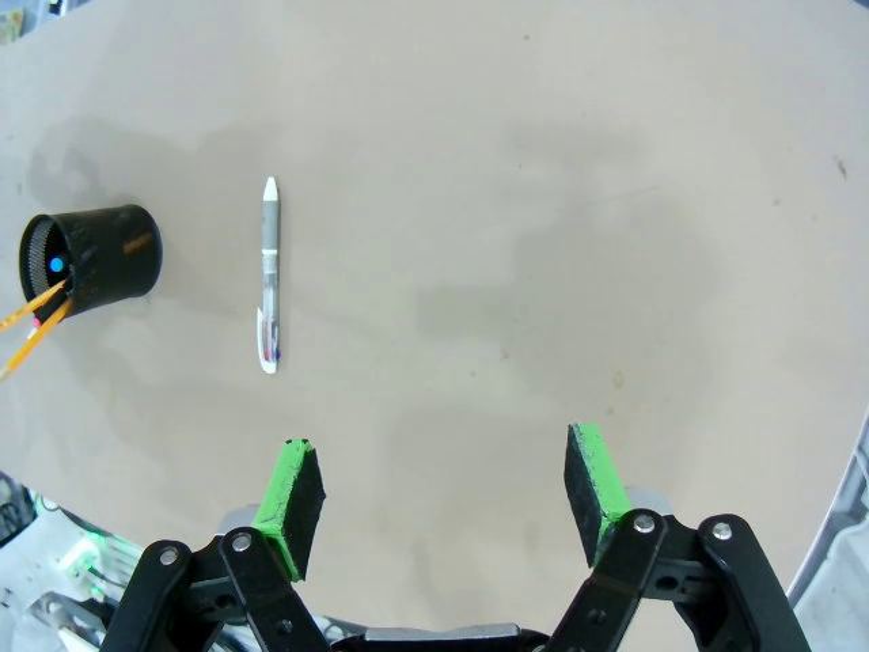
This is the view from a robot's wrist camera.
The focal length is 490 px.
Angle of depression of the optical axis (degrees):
73 deg
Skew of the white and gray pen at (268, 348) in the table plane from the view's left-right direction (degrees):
86 deg
